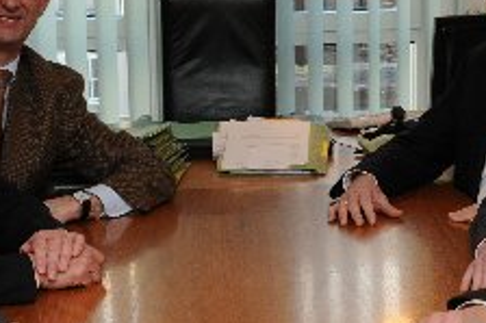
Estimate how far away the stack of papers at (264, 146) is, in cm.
351.1
